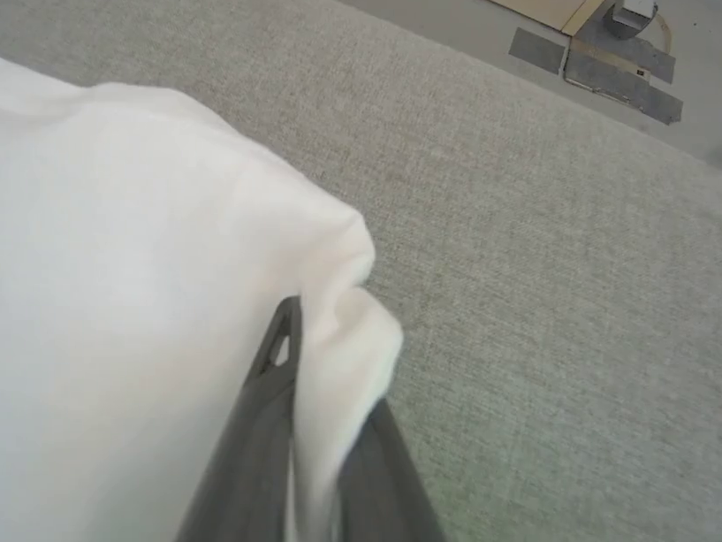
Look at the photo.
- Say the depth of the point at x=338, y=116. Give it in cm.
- Approximately 13.5 cm.
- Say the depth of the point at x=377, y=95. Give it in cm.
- Approximately 14.3 cm.
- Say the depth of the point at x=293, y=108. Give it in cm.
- Approximately 13.2 cm.
